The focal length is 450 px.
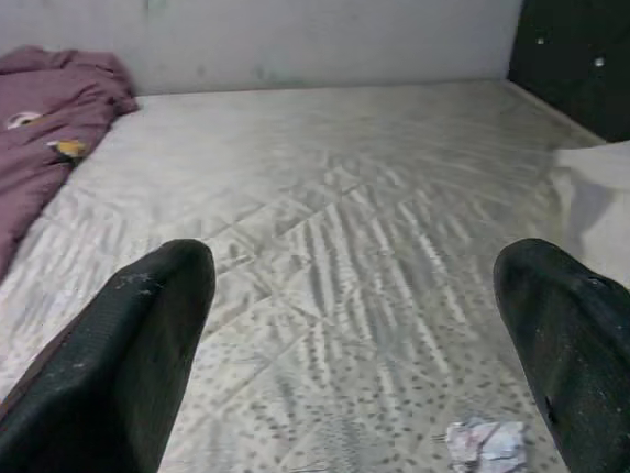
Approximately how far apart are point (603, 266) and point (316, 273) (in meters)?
0.40

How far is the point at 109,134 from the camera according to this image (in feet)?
3.80

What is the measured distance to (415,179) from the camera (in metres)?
0.95

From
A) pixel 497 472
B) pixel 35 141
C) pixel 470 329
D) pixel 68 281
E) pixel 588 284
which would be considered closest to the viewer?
pixel 588 284

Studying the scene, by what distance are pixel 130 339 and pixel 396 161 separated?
3.269 feet

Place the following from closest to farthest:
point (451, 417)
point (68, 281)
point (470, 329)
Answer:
1. point (451, 417)
2. point (470, 329)
3. point (68, 281)

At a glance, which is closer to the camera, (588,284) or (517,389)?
(588,284)

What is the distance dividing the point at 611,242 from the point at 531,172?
0.43 meters

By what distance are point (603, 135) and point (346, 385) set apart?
97.1cm

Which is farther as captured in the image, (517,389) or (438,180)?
(438,180)

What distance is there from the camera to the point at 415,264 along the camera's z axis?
72.4cm

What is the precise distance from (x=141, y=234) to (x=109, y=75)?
726 millimetres

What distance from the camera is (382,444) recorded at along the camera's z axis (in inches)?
18.97

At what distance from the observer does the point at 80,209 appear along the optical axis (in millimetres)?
883

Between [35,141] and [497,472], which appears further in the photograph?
[35,141]

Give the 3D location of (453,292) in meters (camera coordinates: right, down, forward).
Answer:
(0.210, 0.085, 0.672)

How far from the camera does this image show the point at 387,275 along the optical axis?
2.312 ft

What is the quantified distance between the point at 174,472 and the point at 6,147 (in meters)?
0.89

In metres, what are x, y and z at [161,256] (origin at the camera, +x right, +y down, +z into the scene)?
(-0.029, 0.004, 0.086)

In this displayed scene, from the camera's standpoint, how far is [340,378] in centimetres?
55.1

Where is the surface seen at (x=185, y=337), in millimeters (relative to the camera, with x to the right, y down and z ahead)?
(-25, 20, 88)

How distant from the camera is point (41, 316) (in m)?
0.66

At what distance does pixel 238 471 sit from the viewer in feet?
1.52
